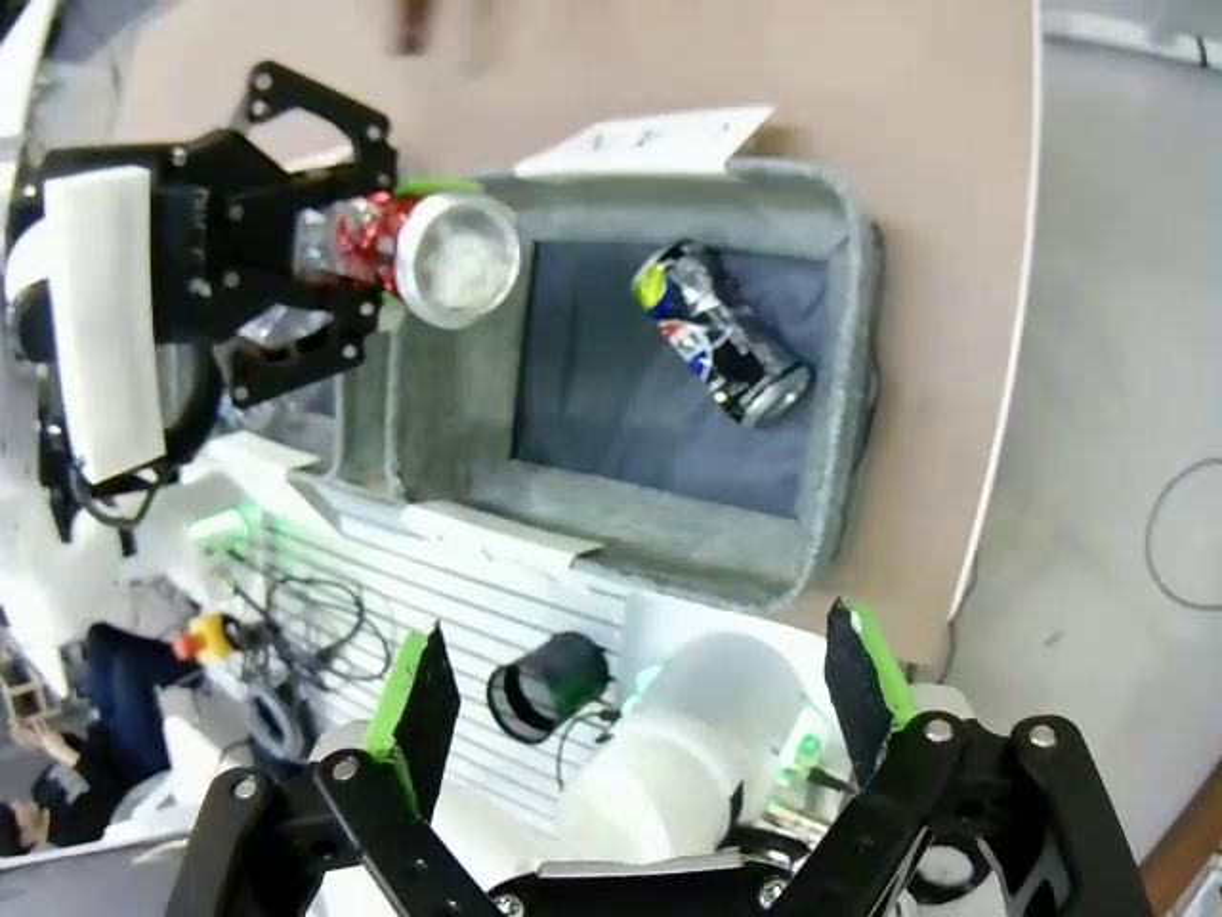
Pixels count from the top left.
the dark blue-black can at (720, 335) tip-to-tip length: 11.9 cm
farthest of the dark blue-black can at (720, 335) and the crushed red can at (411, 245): the dark blue-black can
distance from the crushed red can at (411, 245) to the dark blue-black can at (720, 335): 21.2 cm
